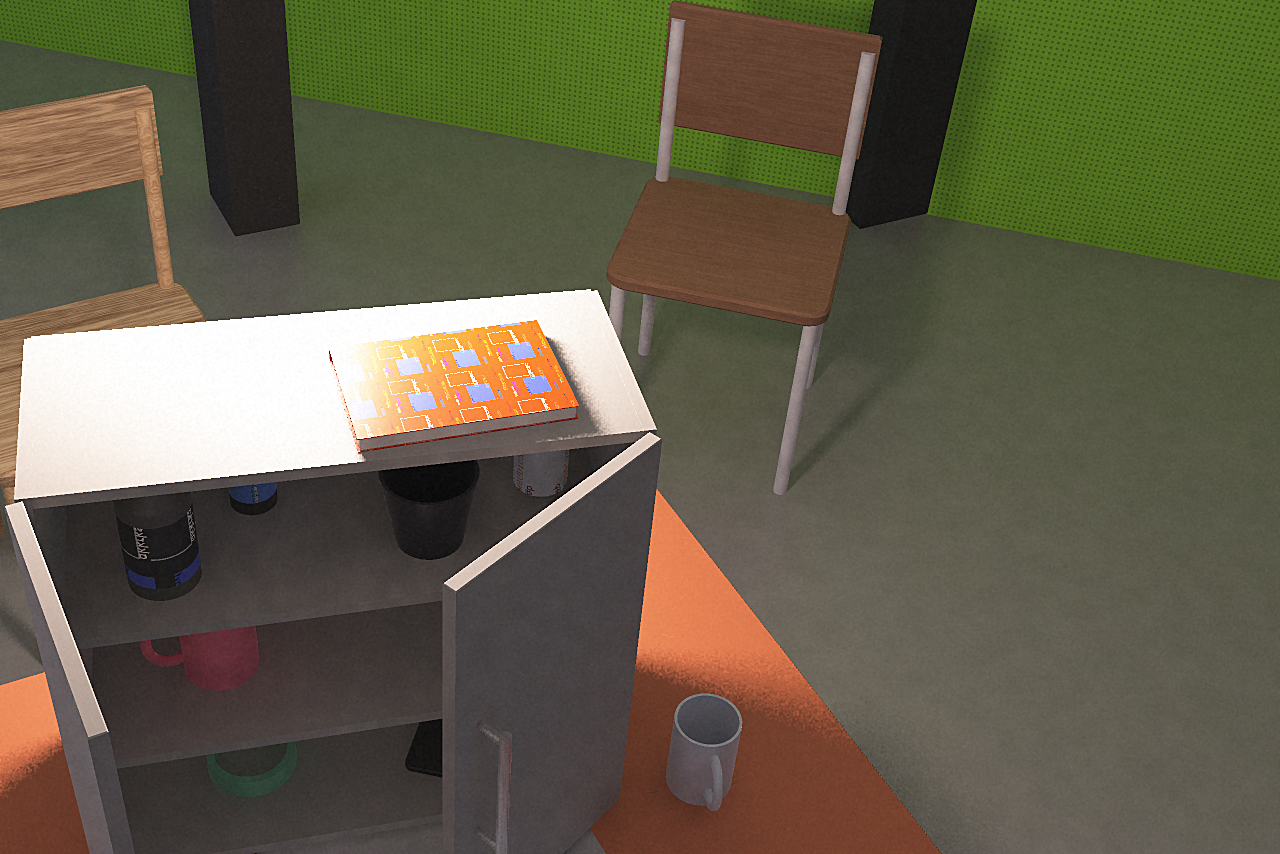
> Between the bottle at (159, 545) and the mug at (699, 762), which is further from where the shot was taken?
the mug
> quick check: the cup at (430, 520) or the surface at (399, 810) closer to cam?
the cup at (430, 520)
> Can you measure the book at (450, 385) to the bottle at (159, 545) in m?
~0.28 metres
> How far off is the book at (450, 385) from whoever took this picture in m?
~1.31 metres
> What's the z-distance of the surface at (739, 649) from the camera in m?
~1.80 metres
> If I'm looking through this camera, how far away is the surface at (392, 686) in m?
~1.49 metres
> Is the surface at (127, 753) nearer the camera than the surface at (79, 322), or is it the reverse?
the surface at (127, 753)
